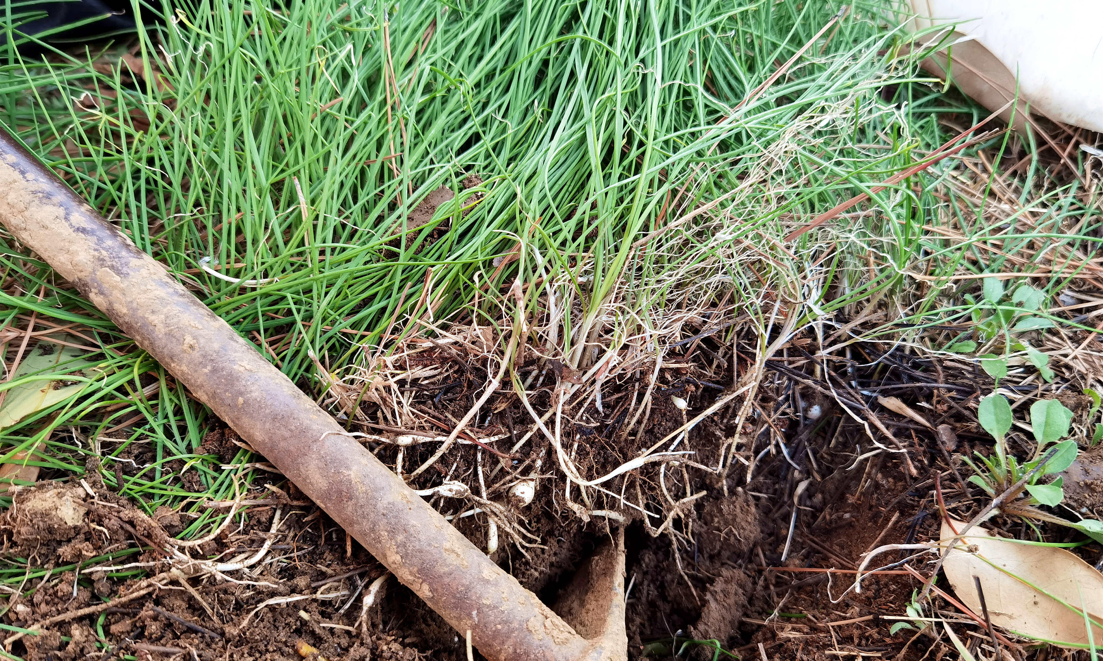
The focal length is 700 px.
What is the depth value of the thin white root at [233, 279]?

Estimated at 42.9 cm.

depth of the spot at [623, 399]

Close to 45.6 cm.

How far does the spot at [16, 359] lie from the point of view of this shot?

Estimated at 41.8 cm.

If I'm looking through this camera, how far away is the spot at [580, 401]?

Somewhere near 44.6 cm.

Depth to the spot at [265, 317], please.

Somewhere near 45.3 cm.

